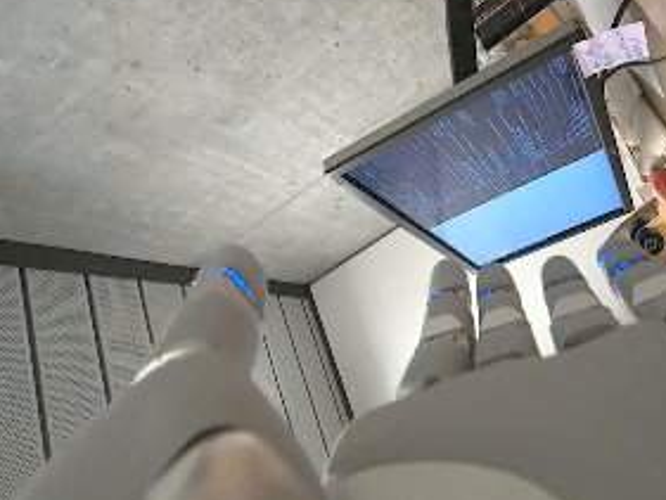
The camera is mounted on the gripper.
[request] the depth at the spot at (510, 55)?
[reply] 611 mm
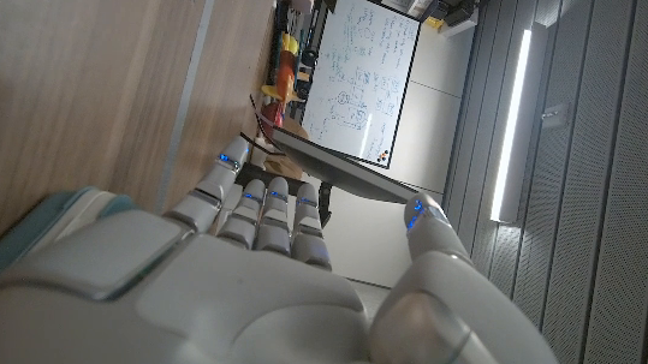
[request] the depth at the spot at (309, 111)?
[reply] 2027 mm
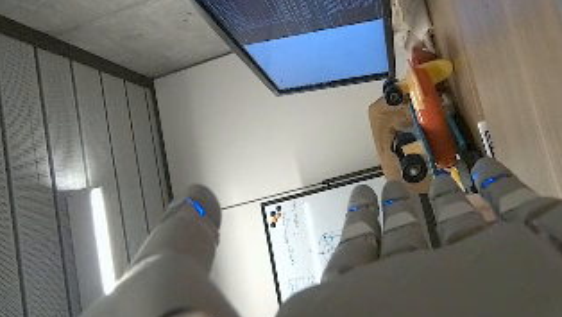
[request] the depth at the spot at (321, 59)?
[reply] 998 mm
